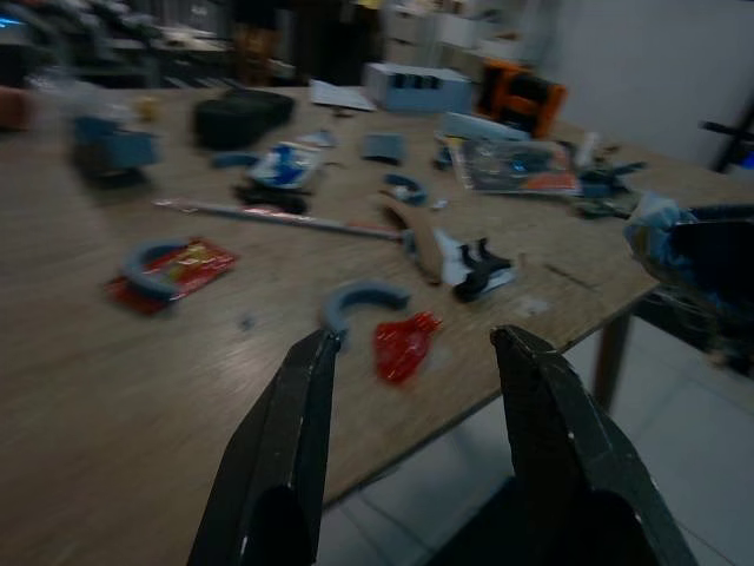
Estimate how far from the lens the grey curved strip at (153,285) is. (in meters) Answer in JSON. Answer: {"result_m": 0.274}
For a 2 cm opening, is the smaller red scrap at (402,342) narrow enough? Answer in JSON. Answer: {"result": false}
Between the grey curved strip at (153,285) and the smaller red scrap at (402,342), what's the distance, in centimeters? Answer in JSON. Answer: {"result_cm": 14.8}
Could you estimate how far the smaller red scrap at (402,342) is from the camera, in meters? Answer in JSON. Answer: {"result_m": 0.281}
